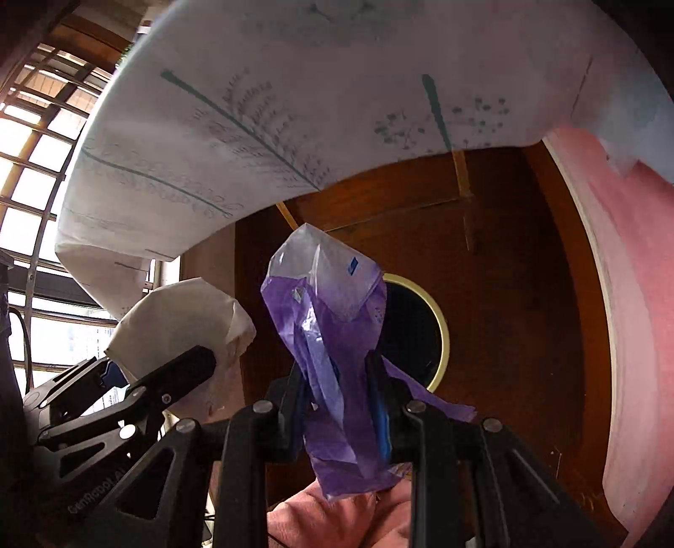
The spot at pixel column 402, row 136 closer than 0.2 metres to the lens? Yes
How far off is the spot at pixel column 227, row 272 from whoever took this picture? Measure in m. 0.755
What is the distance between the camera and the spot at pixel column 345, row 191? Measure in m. 0.769
